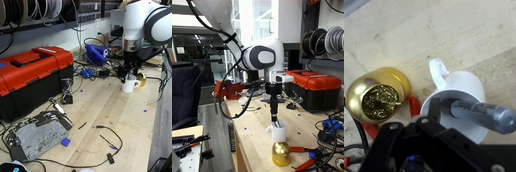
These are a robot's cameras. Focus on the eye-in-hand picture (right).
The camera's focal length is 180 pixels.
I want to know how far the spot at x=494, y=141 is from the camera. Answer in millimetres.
274 mm
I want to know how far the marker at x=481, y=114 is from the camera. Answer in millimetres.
137 mm
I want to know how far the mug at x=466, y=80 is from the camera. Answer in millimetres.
204 mm
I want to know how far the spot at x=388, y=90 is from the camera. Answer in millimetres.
227 mm
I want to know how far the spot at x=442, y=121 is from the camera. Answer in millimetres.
213 mm
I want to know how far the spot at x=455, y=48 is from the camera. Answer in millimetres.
237 mm
